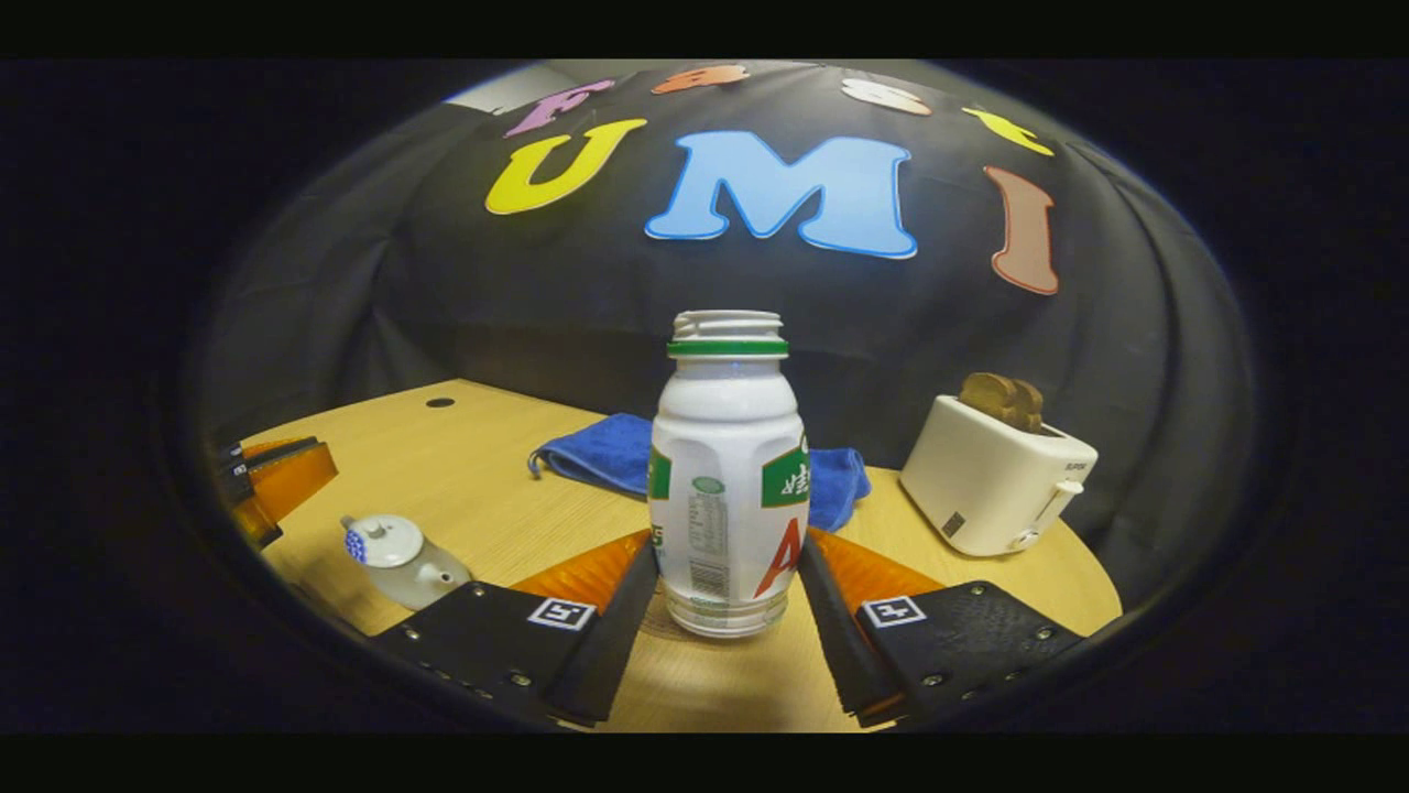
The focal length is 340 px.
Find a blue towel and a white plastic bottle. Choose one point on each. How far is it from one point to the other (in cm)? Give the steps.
Blue towel: pixel (599, 455), depth ≈ 34.7 cm
White plastic bottle: pixel (731, 460), depth ≈ 9.9 cm
Gap across the image ≈ 12.5 cm
Depth gap = 34.7 - 9.9 = 24.8 cm
Distance = sqrt(gap across the image^2 + depth gap^2) = sqrt(12.5^2 + 24.8^2) = 27.8 cm
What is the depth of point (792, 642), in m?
0.165
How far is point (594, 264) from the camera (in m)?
0.449
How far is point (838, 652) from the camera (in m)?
0.066
